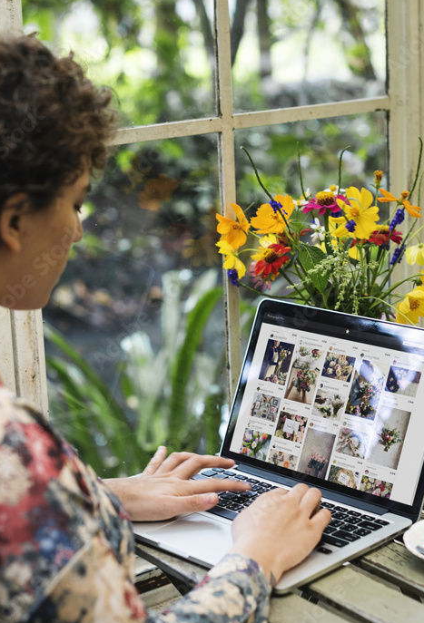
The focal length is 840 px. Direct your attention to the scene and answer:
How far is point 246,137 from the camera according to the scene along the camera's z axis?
2857 millimetres

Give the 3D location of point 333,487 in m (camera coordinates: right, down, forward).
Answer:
(0.20, 0.28, 1.35)

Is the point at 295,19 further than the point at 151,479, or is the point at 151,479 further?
the point at 295,19

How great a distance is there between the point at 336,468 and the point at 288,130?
2.08 m

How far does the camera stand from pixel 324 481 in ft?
4.47

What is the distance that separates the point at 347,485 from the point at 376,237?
1.47 feet

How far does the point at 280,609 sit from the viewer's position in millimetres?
1041

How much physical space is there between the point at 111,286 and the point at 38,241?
2492 millimetres

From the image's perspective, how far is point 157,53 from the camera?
3477 millimetres

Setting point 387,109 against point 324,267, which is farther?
point 387,109

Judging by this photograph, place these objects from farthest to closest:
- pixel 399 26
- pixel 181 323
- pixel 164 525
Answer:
pixel 181 323 → pixel 399 26 → pixel 164 525

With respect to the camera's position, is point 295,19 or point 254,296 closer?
point 254,296

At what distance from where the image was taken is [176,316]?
90.9 inches

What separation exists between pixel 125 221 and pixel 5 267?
135cm

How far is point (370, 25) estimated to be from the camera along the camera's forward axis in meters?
3.12

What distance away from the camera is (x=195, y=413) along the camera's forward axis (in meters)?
2.23

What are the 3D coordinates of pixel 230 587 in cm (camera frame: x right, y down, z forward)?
(2, 31, 95)

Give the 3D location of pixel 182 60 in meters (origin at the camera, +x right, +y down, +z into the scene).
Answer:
(-0.12, -1.03, 3.46)

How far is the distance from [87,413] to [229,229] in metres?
0.83

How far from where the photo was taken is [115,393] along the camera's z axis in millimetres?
2347

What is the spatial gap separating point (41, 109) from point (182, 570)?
65 cm

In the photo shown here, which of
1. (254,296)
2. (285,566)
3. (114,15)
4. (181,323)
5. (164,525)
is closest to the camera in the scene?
(285,566)

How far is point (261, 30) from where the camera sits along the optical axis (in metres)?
3.55
